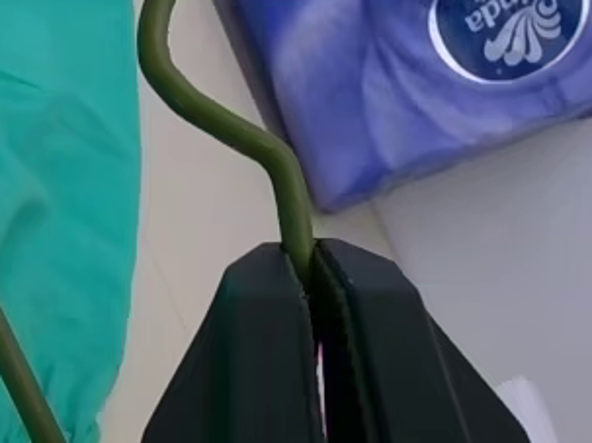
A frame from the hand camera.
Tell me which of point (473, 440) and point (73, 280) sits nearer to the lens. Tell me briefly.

Should be point (473, 440).

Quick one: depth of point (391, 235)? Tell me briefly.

Its depth is about 71.0cm.

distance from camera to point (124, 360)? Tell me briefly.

It's 29.4cm away.

